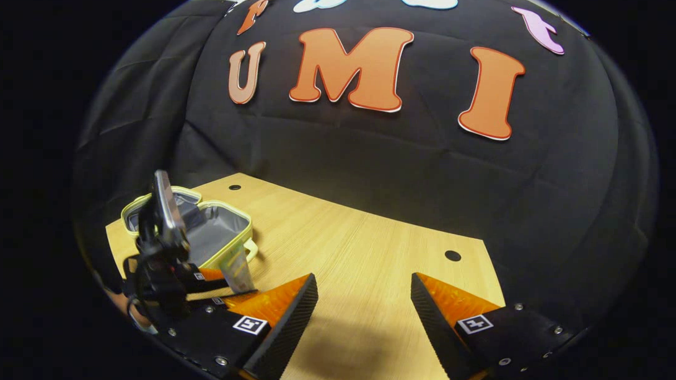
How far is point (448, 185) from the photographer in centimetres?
52.5

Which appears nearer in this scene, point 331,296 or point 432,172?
point 331,296

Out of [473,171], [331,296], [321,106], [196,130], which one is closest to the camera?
[331,296]

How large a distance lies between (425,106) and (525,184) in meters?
0.395

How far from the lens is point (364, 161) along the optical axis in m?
0.599

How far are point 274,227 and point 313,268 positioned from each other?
19.9 centimetres

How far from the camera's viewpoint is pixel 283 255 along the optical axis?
0.451 metres

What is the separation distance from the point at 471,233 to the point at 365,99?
1.885 ft

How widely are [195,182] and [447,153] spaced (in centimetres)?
109.7

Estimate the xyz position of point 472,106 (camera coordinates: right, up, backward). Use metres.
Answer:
(0.338, 0.255, -0.405)

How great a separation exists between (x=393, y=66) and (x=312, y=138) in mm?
350

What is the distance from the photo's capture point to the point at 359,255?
1.574ft

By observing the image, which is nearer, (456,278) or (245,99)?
(456,278)

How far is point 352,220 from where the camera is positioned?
0.637m

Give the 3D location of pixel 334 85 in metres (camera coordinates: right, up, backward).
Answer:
(-0.016, 0.342, -0.516)

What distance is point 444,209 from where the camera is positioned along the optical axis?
0.562 metres

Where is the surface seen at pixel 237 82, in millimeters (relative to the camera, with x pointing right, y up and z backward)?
(-419, 498, -647)

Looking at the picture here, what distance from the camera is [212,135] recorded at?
0.829 metres

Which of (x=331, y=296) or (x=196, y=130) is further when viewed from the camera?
(x=196, y=130)

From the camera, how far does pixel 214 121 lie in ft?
2.613

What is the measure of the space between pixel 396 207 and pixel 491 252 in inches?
16.29

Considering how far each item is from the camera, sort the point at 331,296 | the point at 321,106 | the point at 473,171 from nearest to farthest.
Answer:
1. the point at 331,296
2. the point at 473,171
3. the point at 321,106

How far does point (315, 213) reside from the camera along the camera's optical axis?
0.654 meters
